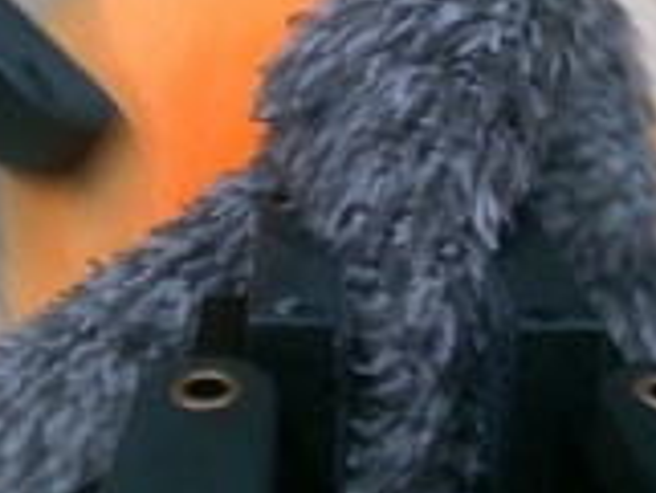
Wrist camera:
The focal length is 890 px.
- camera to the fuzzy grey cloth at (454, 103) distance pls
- The fuzzy grey cloth at (454, 103) sits about 8.3cm away.
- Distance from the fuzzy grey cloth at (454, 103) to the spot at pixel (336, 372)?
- Best guess: 2.8cm.
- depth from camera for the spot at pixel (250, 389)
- 6.8cm or so.
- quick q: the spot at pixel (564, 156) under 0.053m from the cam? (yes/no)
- no
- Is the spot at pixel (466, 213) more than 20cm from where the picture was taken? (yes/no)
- no
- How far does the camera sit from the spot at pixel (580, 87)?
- Around 8.9cm.
